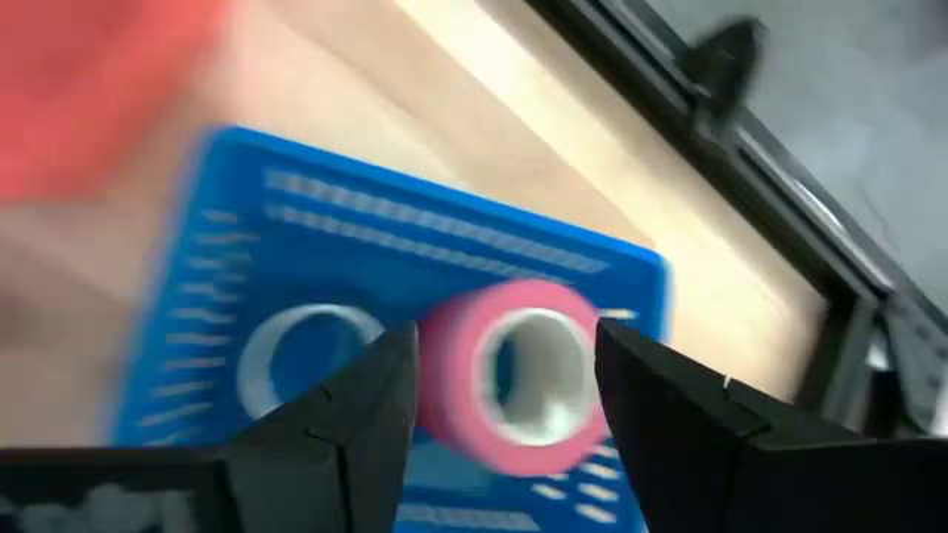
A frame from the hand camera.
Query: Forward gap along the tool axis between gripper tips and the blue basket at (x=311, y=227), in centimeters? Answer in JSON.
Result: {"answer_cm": 7.3}
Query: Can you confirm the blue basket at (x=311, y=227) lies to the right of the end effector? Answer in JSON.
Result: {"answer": false}
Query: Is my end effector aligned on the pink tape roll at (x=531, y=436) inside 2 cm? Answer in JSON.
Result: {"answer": false}
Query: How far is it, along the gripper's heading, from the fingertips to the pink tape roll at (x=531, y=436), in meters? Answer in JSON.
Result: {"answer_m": 0.032}
